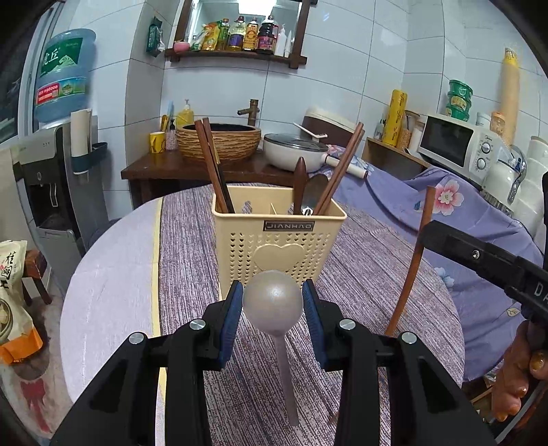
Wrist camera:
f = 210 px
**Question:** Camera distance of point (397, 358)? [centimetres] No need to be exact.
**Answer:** 6 centimetres

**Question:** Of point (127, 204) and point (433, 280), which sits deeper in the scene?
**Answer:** point (127, 204)

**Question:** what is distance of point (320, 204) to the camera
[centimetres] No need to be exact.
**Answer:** 25 centimetres

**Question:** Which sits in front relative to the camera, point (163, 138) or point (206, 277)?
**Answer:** point (206, 277)

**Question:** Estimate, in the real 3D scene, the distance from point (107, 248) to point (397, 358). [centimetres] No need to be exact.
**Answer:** 46 centimetres

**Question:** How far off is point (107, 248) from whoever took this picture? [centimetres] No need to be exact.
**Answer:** 32 centimetres

